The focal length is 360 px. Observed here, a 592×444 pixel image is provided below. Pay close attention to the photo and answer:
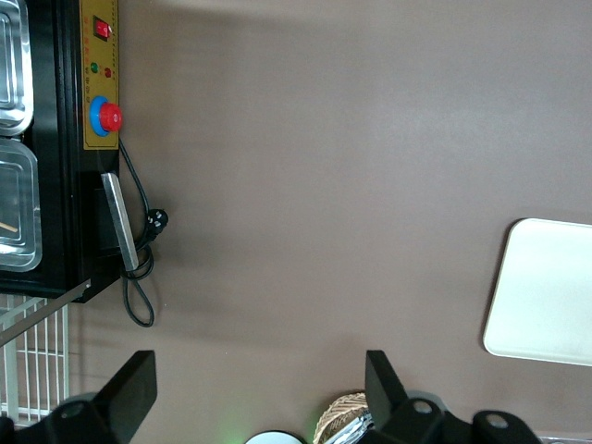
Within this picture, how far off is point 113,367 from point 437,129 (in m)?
0.725

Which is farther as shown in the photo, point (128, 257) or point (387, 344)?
point (387, 344)

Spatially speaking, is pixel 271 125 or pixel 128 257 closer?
pixel 128 257

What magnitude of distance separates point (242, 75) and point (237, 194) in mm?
190

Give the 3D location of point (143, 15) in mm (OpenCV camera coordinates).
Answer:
(-239, -328, 551)

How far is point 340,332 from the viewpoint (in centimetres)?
65.4

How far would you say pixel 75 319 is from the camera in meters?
0.666

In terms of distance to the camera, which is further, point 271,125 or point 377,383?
point 271,125

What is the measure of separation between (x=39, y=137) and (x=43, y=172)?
4.3 centimetres

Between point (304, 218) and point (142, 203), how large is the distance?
277mm

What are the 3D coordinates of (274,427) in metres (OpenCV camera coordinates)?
(-0.048, 0.393, 0.699)

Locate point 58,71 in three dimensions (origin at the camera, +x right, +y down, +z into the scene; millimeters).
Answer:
(-294, -190, 437)

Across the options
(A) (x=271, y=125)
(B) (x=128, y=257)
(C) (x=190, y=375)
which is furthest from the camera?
(C) (x=190, y=375)

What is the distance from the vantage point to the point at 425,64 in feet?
1.824

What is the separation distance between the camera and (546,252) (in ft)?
2.001

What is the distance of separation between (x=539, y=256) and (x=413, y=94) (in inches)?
13.88

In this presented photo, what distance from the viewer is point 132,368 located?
11.9 centimetres

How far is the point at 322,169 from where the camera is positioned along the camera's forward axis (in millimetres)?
593

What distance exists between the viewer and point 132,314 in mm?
655

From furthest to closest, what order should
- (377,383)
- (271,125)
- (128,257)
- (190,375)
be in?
(190,375) > (271,125) > (128,257) > (377,383)

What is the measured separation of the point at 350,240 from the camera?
61.8 centimetres

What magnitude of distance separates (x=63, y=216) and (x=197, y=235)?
209 millimetres

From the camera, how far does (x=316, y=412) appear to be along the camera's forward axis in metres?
0.687
